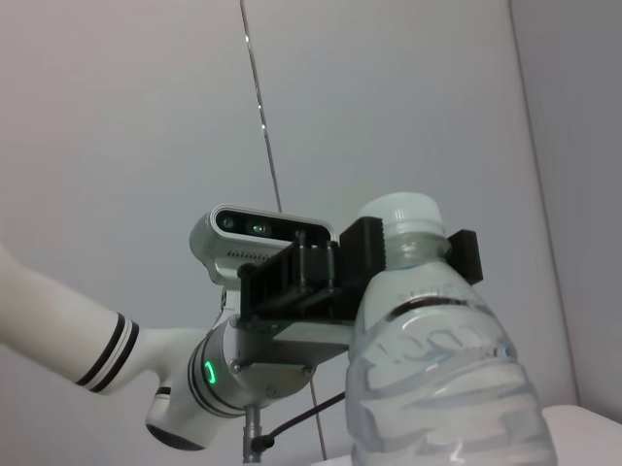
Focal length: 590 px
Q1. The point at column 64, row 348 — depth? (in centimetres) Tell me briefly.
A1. Close to 37.9 centimeters.

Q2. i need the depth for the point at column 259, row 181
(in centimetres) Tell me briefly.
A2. Close to 74.9 centimeters.

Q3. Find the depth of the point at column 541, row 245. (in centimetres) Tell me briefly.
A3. Looks like 82.3 centimeters.

